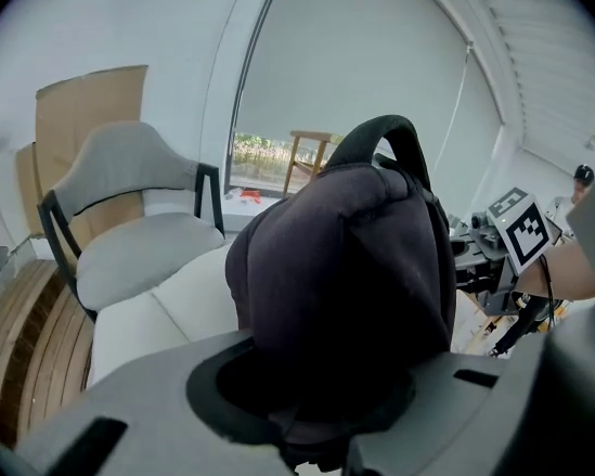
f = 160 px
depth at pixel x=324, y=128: 854 millimeters
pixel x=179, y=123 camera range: 474 millimeters
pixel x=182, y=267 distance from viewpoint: 340 millimeters
